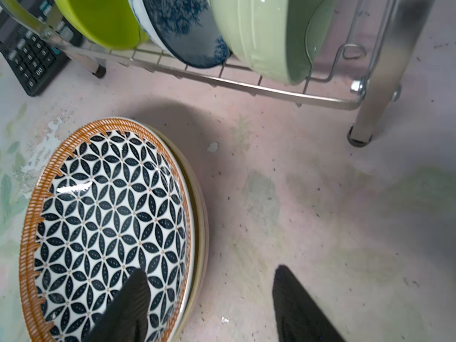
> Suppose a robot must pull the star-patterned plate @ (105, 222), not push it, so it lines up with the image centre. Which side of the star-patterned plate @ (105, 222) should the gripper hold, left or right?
Right.
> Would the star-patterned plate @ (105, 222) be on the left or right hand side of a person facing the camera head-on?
Right.
